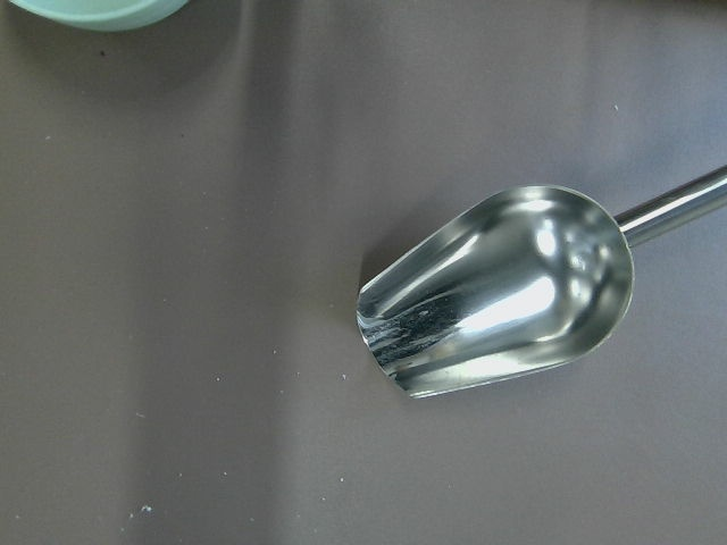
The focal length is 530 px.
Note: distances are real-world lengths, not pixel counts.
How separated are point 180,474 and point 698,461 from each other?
0.313 meters

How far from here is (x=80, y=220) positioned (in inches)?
12.05

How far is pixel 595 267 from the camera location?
0.277m

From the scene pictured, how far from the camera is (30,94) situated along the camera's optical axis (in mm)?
302

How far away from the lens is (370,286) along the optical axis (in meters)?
0.299

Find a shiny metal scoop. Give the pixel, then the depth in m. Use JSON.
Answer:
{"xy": [510, 283], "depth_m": 0.286}

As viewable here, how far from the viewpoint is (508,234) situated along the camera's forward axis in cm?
28.1

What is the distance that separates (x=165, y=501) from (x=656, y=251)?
32.9 cm

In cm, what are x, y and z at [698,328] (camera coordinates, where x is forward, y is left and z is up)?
(31.4, -19.9, -3.5)

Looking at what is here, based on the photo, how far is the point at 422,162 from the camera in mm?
306

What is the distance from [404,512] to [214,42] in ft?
0.982

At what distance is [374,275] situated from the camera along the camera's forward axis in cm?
31.0

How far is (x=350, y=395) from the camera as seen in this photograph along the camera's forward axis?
0.313m

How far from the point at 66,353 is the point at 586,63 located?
1.145ft

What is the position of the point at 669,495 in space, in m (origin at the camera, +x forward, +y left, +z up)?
(0.319, -0.186, -0.137)
